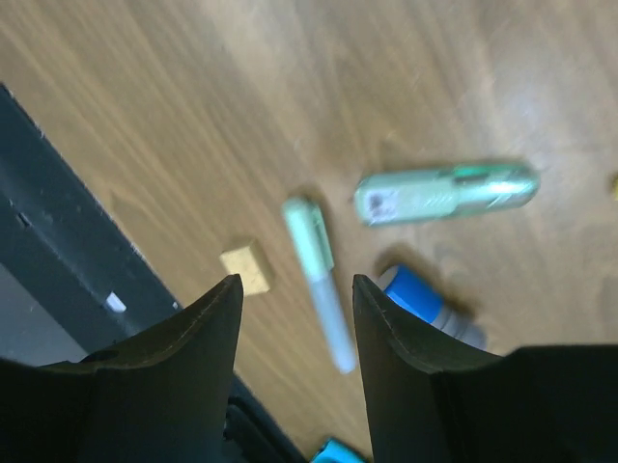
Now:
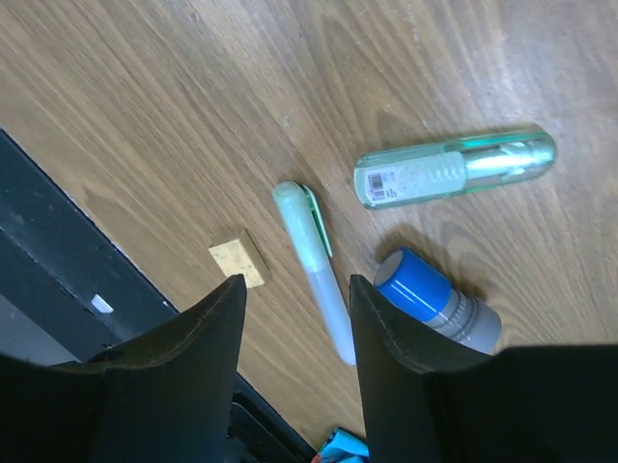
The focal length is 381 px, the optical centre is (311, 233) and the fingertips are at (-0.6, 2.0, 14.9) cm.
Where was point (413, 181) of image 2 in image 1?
[410, 203]
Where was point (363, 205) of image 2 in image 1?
[364, 222]
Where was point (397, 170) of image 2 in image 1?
[395, 192]
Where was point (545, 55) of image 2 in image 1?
[529, 99]
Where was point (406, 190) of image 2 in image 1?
[402, 210]
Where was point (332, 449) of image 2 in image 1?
[324, 458]
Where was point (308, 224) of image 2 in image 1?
[313, 237]
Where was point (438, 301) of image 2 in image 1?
[429, 315]
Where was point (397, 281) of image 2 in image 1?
[392, 292]
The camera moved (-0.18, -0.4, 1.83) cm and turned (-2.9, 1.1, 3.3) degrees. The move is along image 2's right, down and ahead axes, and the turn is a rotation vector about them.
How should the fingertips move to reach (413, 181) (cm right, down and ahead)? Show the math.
Same point in image 1: (410, 203)
Lens distortion: small
Corrected for the turn = (410, 203) rotated by (2.9, -1.1, -3.3) degrees = (400, 178)
Shift in x = 400 − 413 = -13 px
Pixels from centre = 400 − 311 = 89 px
Depth = (focal length × move right − pixels from centre × move ahead) / shift = (381 × (-0.18) − 89 × 1.83) / (-13) = (-68.58 − 162.87) / (-13) = -231.45 / (-13) = 17.8 cm
Right of the camera = (x − centre x) × depth / focal length = (413 − 311) × 17.8 / 381 = 4.8 cm
Down from the camera = (y − centre y) × depth / focal length = (181 − 233) × 17.8 / 381 = -2.4 cm
Offset = (right, down, depth) − fingertips = (4.8, -2.4, 17.8) − (-0.6, 2.0, 14.9) = (5.4, -4.4, 2.9) cm
Would closing now pinch that exact spot? no
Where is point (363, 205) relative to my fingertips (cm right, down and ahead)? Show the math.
Same point in image 1: (364, 222)
Lens distortion: small
Corrected for the turn = (364, 222) rotated by (2.9, -1.1, -3.3) degrees = (355, 200)
Shift in x = 355 − 363 = -8 px, too small to triangulate
Depth ≈ 18.4 cm
Right of the camera = (x − centre x) × depth / focal length = (363 − 311) × 18.4 / 381 = 2.5 cm
Down from the camera = (y − centre y) × depth / focal length = (205 − 233) × 18.4 / 381 = -1.4 cm
Offset = (right, down, depth) − fingertips = (2.5, -1.4, 18.4) − (-0.6, 2.0, 14.9) = (3.1, -3.4, 3.5) cm
Would closing now pinch that exact spot? no
